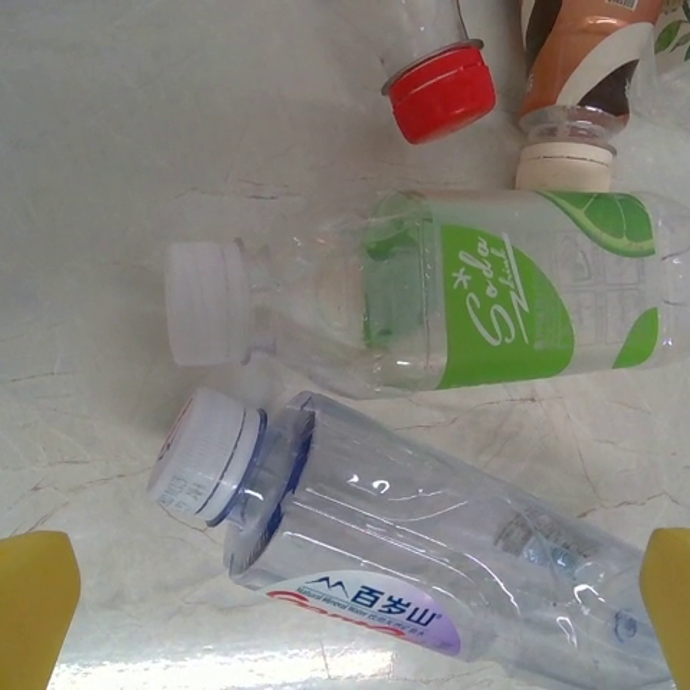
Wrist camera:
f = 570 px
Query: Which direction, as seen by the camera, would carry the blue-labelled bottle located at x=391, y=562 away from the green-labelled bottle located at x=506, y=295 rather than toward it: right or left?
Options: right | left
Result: left
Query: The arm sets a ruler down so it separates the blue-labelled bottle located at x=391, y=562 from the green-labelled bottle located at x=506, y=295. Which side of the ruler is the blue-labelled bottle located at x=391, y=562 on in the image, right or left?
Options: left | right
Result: left
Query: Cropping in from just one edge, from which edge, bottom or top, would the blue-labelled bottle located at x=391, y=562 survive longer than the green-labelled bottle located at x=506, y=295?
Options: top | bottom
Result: top
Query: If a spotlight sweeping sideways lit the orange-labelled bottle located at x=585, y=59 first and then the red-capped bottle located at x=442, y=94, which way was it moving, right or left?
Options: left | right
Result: left
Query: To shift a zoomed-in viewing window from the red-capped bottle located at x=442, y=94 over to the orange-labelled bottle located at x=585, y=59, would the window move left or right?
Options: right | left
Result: right
